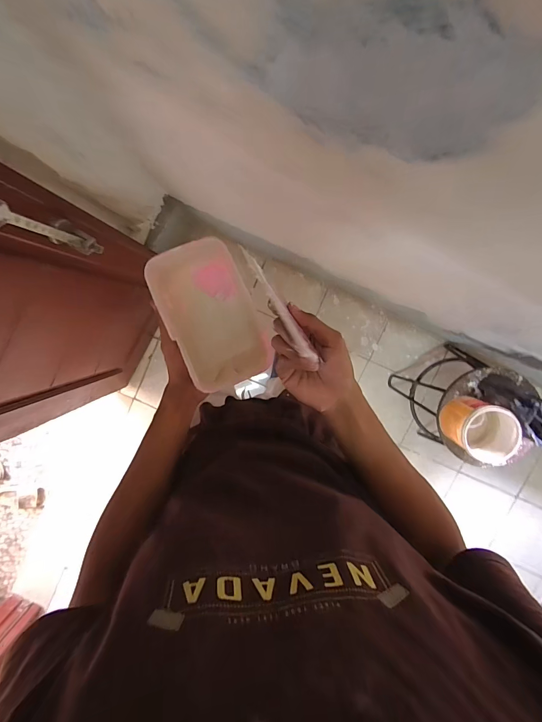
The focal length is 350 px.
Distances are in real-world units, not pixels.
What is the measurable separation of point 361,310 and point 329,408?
1.148m

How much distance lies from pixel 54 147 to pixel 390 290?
42.80 inches

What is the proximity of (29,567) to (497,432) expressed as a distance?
2.088 meters

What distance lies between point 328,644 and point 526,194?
0.925 meters

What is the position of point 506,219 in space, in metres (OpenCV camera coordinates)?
(0.567, -0.342, 0.826)

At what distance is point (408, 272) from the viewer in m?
1.174

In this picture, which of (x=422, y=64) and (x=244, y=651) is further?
(x=422, y=64)

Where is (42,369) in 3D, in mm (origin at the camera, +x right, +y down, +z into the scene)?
(-558, 20, 848)

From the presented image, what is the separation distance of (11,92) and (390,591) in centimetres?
85.9

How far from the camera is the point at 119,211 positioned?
96.8 centimetres

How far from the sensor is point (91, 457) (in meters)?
1.716

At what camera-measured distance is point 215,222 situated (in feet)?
4.236

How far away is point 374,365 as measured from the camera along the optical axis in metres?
1.531

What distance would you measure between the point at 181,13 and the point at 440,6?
0.271 m

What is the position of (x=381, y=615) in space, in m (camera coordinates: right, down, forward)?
(0.074, 0.169, 0.232)

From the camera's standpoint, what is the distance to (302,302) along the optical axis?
1460mm

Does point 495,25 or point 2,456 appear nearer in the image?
point 495,25

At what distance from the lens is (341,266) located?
130.7 cm

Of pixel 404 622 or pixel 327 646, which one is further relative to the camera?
pixel 404 622

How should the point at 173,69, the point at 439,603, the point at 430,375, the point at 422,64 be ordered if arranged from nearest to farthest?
the point at 439,603 → the point at 422,64 → the point at 173,69 → the point at 430,375

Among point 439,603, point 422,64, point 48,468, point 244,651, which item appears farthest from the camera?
point 48,468

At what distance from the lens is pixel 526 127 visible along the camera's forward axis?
26.37 inches

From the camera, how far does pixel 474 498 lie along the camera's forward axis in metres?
1.574
